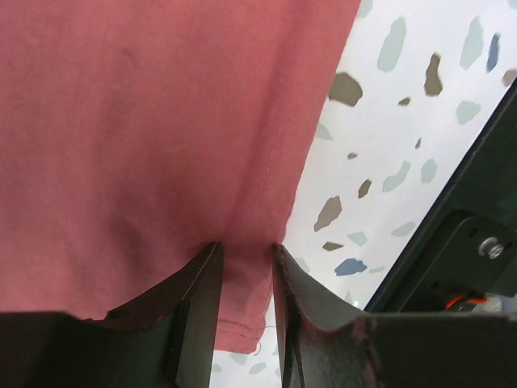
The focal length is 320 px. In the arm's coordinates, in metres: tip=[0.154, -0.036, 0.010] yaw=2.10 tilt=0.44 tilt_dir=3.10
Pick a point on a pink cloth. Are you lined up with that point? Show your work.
Pink cloth: at (160, 117)
Going straight down, the gripper lands at: (245, 245)
Error right in the image ≈ -0.031 m
Error up in the image ≈ 0.061 m
Image right, in the arm's axes = (cos(yaw), sin(yaw)) = (cos(2.10), sin(2.10)) = (-0.505, 0.863)
Image up, in the arm's axes = (-sin(yaw), cos(yaw)) = (-0.863, -0.505)
Move = error right × image right + error up × image up = -0.031 × (-0.505, 0.863) + 0.061 × (-0.863, -0.505) = (-0.037, -0.058) m
Goal = tip + move = (0.154, -0.036) + (-0.037, -0.058) = (0.117, -0.094) m
Distance to move = √((-0.037)² + (-0.058)²) = 0.069 m
Lined up (within 0.02 m)? 0.069 ≥ 0.02, so no
